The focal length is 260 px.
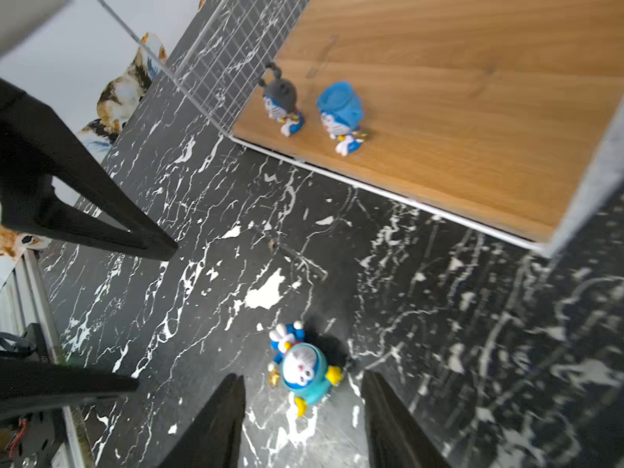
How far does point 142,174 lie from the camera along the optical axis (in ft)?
1.251

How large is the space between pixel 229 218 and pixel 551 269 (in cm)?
24.8

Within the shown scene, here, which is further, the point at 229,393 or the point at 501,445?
the point at 501,445

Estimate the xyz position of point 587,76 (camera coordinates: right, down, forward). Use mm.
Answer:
(158, -84, 156)

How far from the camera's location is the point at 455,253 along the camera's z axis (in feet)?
0.544

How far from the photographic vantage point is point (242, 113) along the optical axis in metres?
0.294

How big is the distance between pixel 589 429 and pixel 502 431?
3.3 centimetres

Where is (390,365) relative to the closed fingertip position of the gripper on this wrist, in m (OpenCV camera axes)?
(0.050, 0.023, 0.066)

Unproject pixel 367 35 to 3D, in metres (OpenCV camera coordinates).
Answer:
(0.051, -0.173, 0.248)

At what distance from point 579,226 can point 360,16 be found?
0.247 meters

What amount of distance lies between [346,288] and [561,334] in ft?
0.375

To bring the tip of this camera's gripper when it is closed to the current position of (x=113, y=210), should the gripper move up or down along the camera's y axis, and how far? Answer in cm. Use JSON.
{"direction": "up", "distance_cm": 6.0}

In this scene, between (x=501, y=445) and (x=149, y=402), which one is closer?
(x=501, y=445)

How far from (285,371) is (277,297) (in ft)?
0.199

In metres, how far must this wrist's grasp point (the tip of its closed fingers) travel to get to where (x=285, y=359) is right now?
0.076

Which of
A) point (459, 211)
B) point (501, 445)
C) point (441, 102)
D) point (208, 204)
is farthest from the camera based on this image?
point (208, 204)

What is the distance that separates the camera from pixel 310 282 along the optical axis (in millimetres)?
203

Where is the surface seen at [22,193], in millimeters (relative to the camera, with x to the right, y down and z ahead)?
(-109, -14, 95)

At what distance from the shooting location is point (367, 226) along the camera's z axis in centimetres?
19.8

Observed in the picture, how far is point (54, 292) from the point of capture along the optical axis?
385mm

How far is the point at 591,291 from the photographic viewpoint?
134 millimetres

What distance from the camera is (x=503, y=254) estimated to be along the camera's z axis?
0.155 meters

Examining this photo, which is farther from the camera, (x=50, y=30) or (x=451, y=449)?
(x=50, y=30)

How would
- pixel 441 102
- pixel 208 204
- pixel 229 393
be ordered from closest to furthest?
pixel 229 393 < pixel 441 102 < pixel 208 204

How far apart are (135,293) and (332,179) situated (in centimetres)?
25.3

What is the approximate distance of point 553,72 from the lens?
0.542 feet

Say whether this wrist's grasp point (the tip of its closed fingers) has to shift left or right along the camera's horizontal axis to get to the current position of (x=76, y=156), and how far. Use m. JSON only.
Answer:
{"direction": "left", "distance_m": 0.082}
